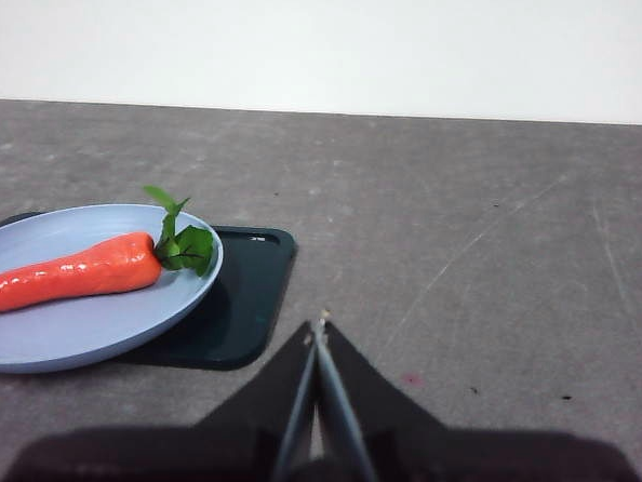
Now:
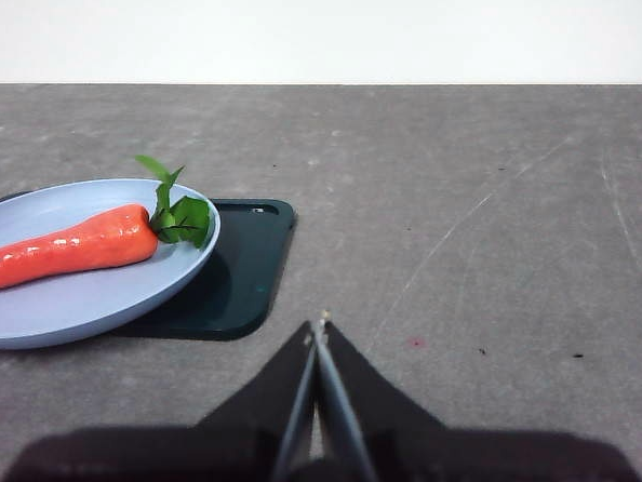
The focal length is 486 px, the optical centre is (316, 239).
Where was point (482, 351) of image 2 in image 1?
[474, 390]
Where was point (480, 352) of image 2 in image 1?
[472, 391]
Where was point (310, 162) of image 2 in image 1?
[311, 192]
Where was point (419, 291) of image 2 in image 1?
[415, 326]
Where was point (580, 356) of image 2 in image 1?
[569, 398]
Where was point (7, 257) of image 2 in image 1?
[14, 281]
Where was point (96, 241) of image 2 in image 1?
[102, 267]
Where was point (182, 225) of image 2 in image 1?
[185, 253]
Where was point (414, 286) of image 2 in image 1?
[409, 322]
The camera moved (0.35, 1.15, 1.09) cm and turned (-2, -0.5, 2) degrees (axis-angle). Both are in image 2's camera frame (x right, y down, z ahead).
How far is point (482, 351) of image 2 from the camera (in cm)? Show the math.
In image 1: (474, 390)
Lens distortion: small
Without the rotation = (474, 390) rotated by (2, 0.5, -2) degrees = (482, 366)
Shift in y = 366 - 351 = 15 px
Pixels from centre = 366 - 239 = 127 px
Depth = (focal length * move down - pixels from centre * move ahead) / shift = (486 * 1.15 - 127 * 1.09) / 15 = (558.9 - 138.43) / 15 = 420.47 / 15 = 28.0 cm
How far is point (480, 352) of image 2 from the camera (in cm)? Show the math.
In image 1: (472, 391)
Lens distortion: small
Without the rotation = (472, 391) rotated by (2, 0.5, -2) degrees = (480, 367)
Shift in y = 367 - 352 = 15 px
Pixels from centre = 367 - 239 = 128 px
Depth = (focal length * move down - pixels from centre * move ahead) / shift = (486 * 1.15 - 128 * 1.09) / 15 = (558.9 - 139.52) / 15 = 419.38 / 15 = 28.0 cm
